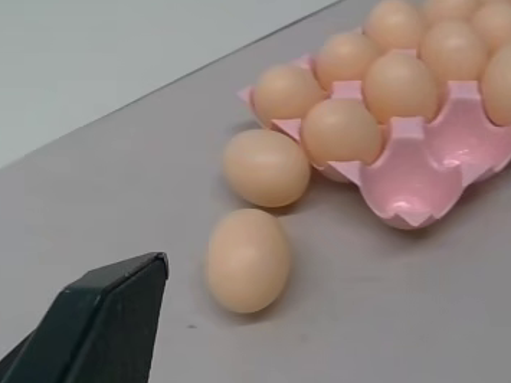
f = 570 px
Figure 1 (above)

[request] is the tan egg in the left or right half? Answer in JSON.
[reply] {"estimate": "right"}
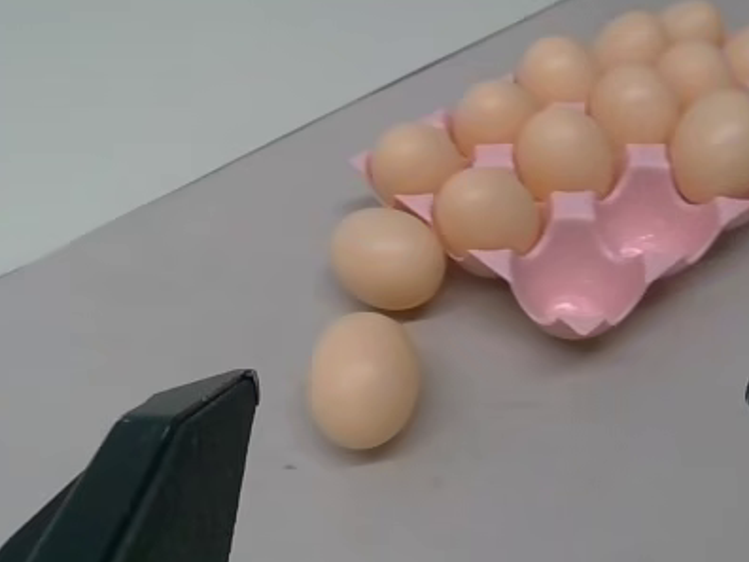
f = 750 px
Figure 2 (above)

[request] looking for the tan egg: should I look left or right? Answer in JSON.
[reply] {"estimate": "right"}
